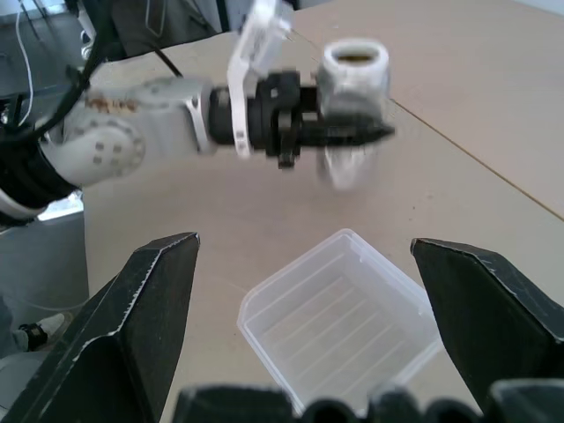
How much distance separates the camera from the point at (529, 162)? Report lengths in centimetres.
The camera is separated from the point at (529, 162) by 35.4 cm.
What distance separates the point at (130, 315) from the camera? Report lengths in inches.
The z-distance from the camera to the point at (130, 315) is 2.4 in.
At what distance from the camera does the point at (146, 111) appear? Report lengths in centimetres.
The estimated depth of the point at (146, 111) from the camera is 25.8 cm.
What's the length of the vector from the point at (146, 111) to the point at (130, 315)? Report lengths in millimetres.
The point at (146, 111) and the point at (130, 315) are 231 mm apart.
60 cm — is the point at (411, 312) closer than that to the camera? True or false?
true
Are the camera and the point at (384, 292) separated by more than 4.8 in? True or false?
true
